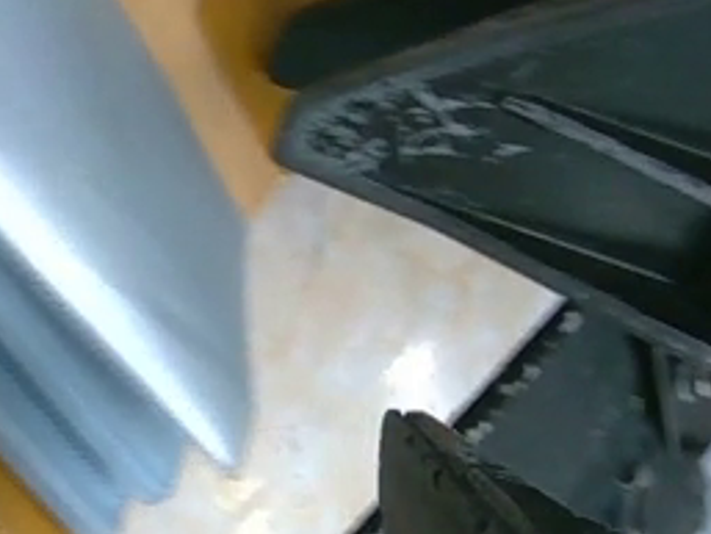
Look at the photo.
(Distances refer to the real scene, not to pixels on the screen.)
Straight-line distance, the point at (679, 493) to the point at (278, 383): 20.6 centimetres.
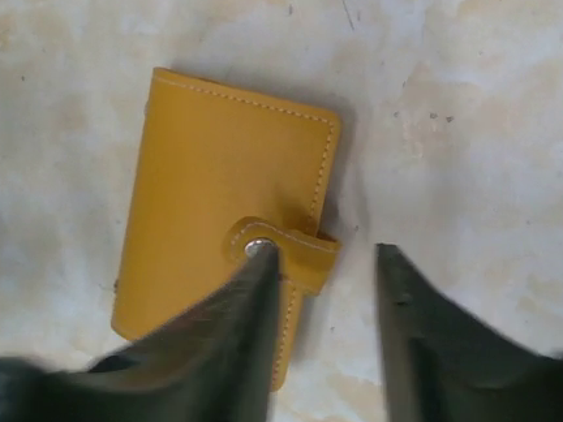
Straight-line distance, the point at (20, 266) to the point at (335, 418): 15.6 centimetres.
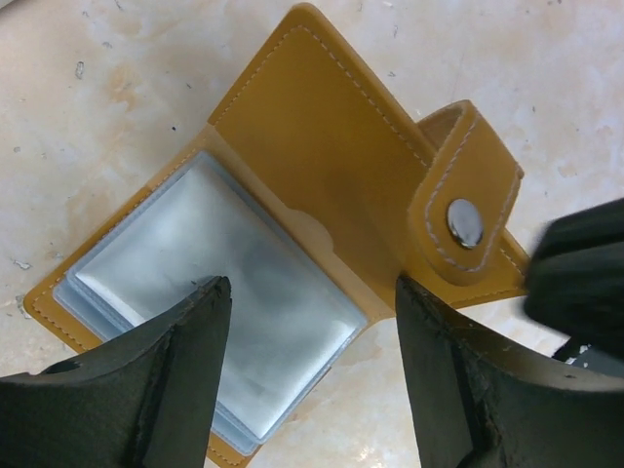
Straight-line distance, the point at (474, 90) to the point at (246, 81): 11.3 centimetres.
